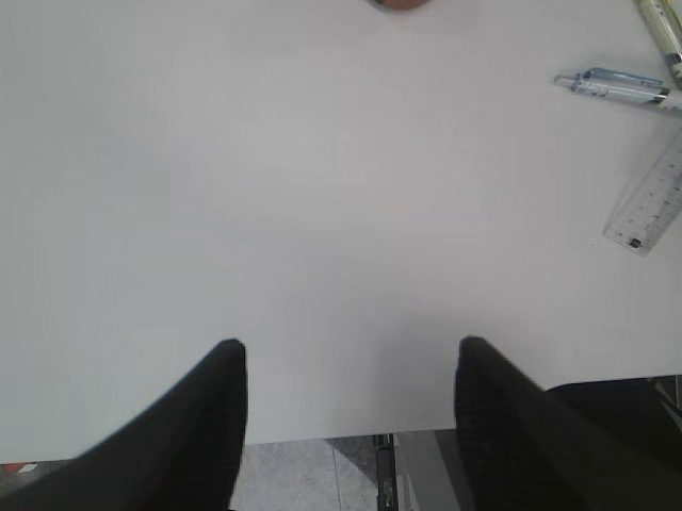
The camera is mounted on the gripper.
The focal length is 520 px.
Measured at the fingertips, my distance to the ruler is 28.6 cm.
